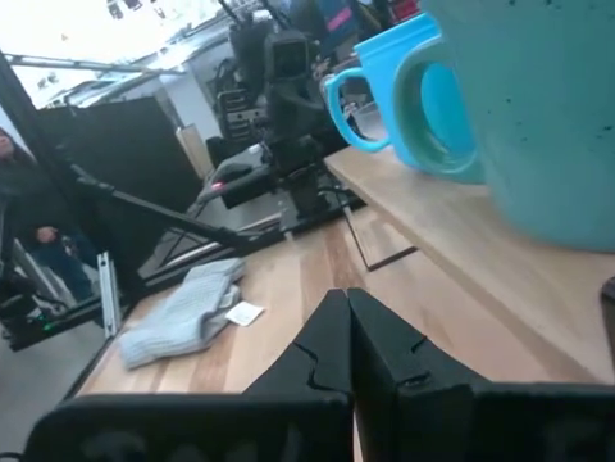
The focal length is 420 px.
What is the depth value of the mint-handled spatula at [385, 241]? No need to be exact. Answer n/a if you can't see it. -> n/a
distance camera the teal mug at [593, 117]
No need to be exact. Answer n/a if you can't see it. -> 119 mm from the camera.
